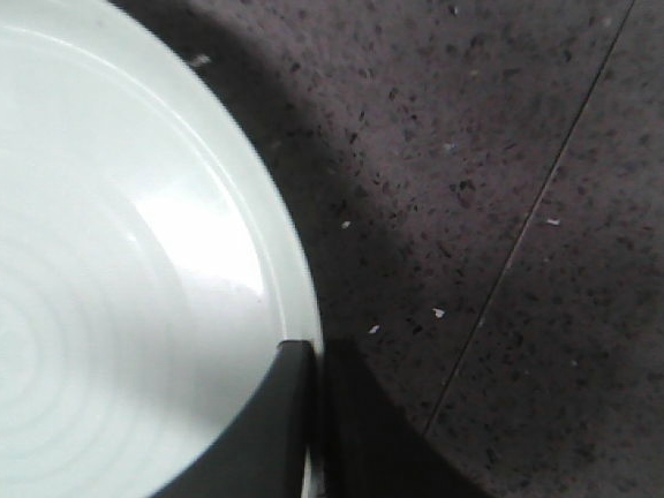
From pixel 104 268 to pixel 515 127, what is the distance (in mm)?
113

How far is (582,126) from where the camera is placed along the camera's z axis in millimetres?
152

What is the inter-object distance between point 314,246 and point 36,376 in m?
0.078

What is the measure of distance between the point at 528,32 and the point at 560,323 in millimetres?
78

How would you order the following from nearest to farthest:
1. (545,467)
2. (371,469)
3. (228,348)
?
(371,469) → (228,348) → (545,467)

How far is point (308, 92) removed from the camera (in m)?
0.150

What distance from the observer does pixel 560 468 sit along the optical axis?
162 millimetres

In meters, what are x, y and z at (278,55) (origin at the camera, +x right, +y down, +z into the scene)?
(-0.014, -0.051, 0.149)

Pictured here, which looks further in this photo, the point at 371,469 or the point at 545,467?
the point at 545,467

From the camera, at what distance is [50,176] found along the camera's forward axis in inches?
5.38

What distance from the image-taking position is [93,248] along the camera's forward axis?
14.3 centimetres

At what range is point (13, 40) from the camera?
130 mm

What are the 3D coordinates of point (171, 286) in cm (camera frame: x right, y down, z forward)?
(-4.0, 0.9, 14.2)

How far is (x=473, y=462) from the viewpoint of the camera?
0.534ft

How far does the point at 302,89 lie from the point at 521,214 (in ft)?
0.221

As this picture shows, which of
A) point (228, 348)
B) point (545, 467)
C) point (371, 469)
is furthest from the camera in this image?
point (545, 467)

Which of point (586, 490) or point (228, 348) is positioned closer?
point (228, 348)

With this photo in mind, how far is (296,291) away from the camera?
0.126 m

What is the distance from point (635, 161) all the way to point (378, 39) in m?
0.076

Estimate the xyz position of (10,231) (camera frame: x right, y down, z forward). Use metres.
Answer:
(-0.079, -0.004, 0.140)

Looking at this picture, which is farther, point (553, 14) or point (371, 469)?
point (553, 14)

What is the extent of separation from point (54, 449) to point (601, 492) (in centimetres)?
14.8

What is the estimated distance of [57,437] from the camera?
5.68 inches
